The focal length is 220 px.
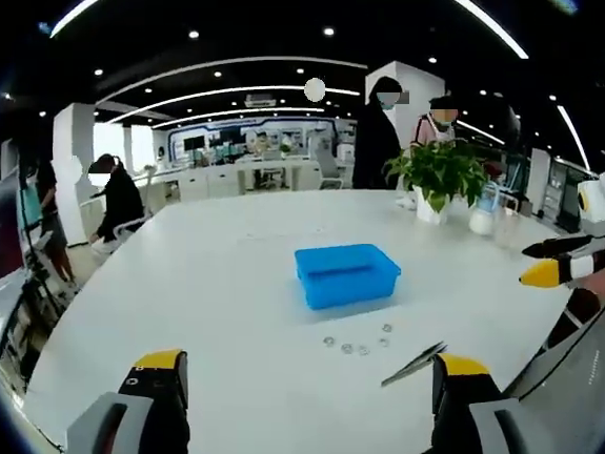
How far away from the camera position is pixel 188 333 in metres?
0.285

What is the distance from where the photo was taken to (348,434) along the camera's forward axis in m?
0.149

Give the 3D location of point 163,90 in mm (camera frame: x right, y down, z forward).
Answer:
(-2767, -2787, 3157)

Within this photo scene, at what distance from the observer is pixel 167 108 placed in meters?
4.114

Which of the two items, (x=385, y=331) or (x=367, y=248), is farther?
(x=367, y=248)

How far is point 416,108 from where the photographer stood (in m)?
2.583

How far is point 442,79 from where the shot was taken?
7.708 ft

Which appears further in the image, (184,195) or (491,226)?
(184,195)

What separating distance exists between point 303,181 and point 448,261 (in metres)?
2.420

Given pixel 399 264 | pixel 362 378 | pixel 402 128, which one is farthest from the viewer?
pixel 402 128

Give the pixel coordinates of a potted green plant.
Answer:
(439, 180)

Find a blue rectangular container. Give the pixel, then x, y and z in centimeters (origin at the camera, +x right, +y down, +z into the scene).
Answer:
(347, 272), at (9.4, 9.4, 44.5)

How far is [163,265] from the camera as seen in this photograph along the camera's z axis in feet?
1.565

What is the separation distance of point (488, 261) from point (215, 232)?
0.834m

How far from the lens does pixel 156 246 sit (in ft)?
1.899

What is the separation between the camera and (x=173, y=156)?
15.444ft

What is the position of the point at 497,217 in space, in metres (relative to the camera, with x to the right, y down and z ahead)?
(0.694, -0.057, 0.568)

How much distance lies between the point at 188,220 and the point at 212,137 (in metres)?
4.609

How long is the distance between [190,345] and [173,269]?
0.254 metres
